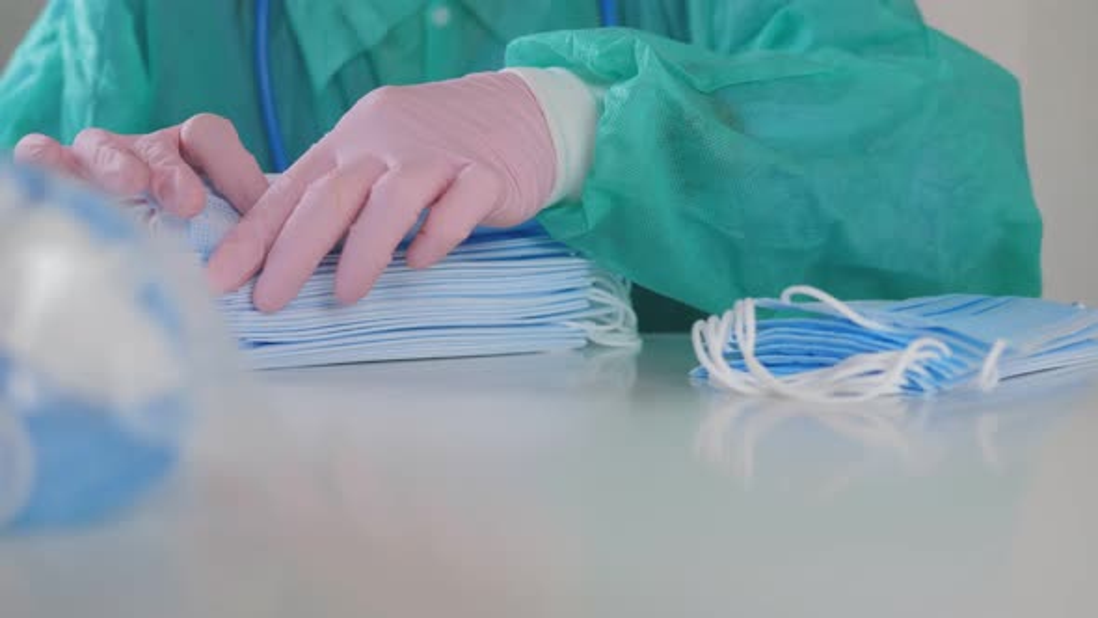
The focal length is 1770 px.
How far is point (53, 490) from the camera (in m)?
0.414
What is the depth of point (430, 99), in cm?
73.0
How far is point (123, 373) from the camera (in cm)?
40.4
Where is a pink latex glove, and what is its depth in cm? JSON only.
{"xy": [395, 185], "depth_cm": 67.9}
